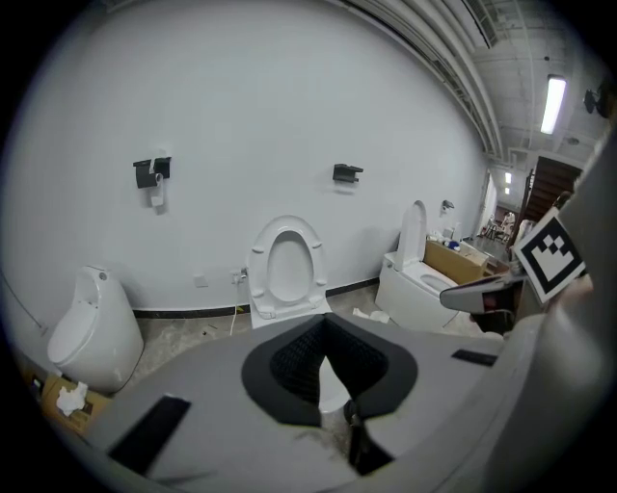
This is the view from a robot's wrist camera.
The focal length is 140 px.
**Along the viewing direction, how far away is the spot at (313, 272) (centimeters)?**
64.7 centimeters.

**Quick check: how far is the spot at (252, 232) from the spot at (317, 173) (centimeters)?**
53.4 centimeters.

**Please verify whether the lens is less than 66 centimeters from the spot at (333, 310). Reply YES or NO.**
NO.

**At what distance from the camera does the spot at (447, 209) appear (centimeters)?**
167.6 centimeters.

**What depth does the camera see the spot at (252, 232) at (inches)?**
32.4 inches.

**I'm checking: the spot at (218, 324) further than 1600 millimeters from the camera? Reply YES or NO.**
NO.

